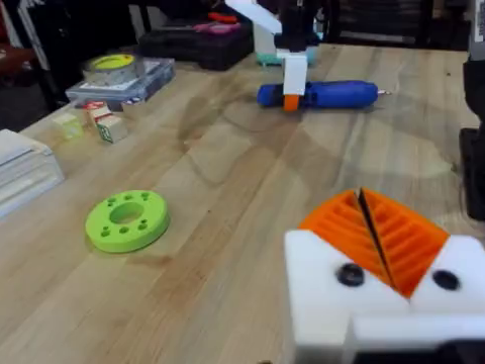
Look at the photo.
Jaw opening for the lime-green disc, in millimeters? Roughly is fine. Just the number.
88
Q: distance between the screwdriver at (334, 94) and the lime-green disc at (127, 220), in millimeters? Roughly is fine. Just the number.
381
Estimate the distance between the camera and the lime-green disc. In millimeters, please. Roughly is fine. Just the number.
427
